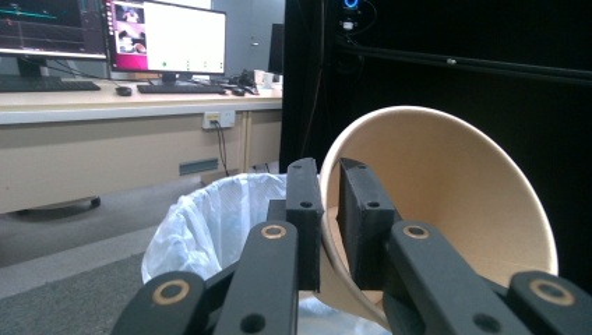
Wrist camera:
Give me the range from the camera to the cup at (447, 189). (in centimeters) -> The camera is 16.9 cm from the cup at (447, 189).
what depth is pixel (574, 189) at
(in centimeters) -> Depth: 89.1 cm.
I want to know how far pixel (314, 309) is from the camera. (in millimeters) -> The camera is 217 mm from pixel (314, 309).
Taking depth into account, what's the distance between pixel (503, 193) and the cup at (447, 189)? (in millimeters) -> roughly 29 mm
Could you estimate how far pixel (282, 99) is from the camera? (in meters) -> About 1.514 m from the camera.
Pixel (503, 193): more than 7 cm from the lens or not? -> yes
